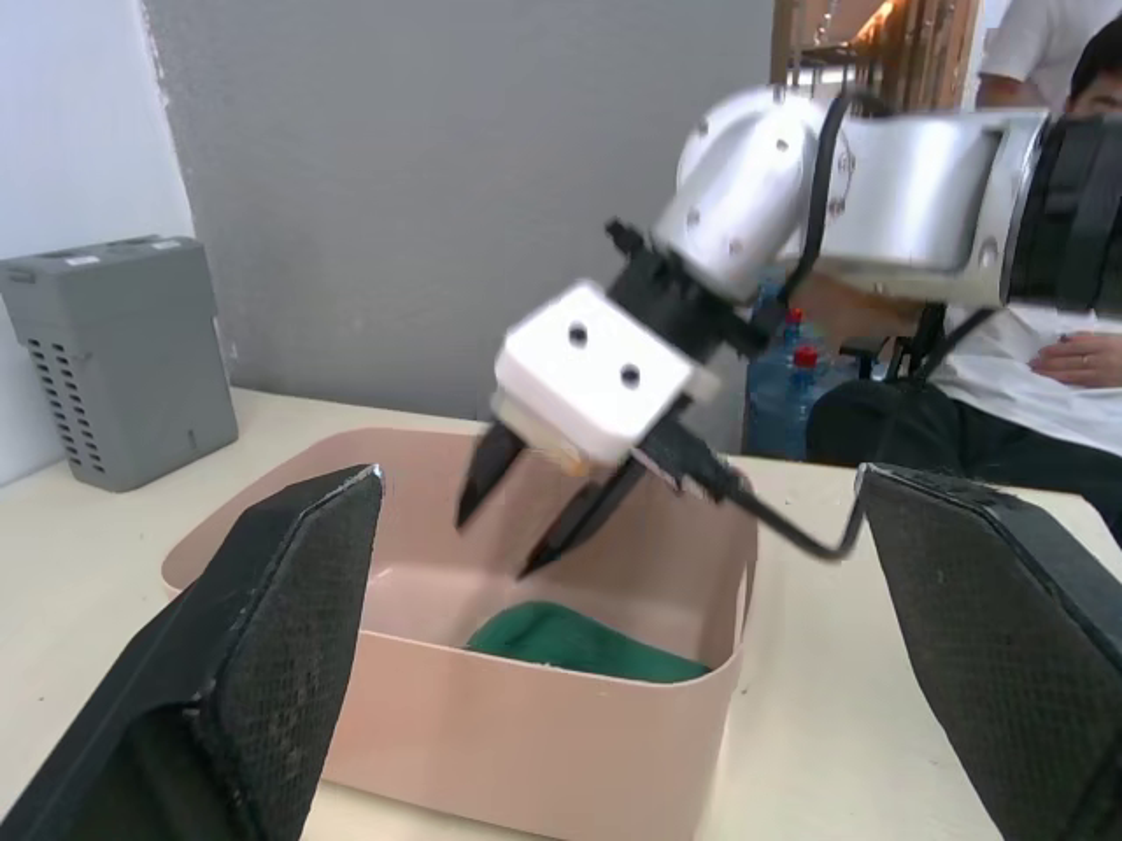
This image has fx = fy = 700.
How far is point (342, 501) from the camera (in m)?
0.085
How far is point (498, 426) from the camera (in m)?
0.290
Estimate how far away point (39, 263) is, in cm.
48.0
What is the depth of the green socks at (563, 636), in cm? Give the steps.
Physical span ≈ 10.1 cm
Edge pixels: (487, 622), (702, 662)
Span in the image = √((702 - 487)² + (662 - 622)²) = 219 px
Distance from the camera = focal length × physical span / span in the image = 700 × 10.1 / 219 = 32.3 cm
